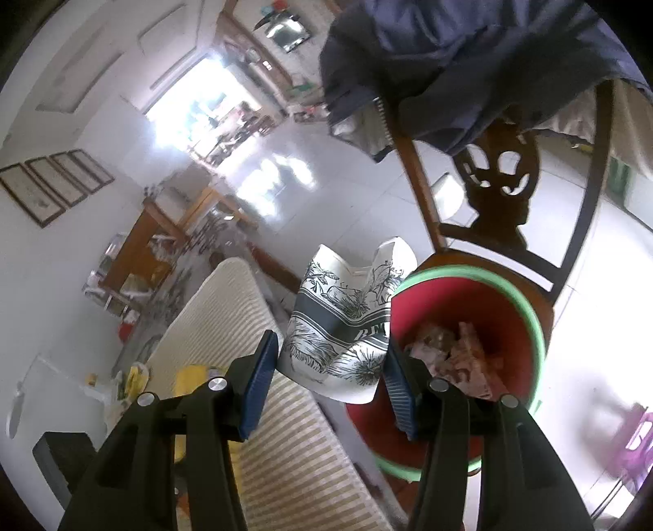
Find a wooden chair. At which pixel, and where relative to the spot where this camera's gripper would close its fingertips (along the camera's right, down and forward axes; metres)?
[502,213], offset (0.314, -0.149, 0.233)

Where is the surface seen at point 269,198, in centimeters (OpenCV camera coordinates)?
(-57.5, -77.5, 240.3)

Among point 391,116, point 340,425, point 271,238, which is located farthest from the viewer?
point 271,238

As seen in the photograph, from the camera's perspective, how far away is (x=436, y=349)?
1.095 feet

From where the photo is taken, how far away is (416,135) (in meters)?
0.361

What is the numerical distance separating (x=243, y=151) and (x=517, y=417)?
540.1cm

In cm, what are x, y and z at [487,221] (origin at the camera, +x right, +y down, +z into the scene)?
(31.0, -10.5, 40.7)

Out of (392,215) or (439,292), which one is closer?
(439,292)

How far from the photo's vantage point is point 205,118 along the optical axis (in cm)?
395.7

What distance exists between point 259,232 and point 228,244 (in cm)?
170.5

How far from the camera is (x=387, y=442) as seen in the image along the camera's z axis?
0.783ft

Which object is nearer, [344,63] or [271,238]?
[344,63]

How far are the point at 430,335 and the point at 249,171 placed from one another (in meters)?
3.660

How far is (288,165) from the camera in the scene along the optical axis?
260.7cm

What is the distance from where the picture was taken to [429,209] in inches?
20.09

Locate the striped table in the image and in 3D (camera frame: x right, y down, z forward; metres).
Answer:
(245, 347), at (-0.104, 0.092, 0.300)

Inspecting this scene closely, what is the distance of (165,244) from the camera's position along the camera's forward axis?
5.566 ft

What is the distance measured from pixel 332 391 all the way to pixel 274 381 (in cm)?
16.6

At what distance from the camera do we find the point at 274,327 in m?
0.299

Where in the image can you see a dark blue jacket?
(469, 61)
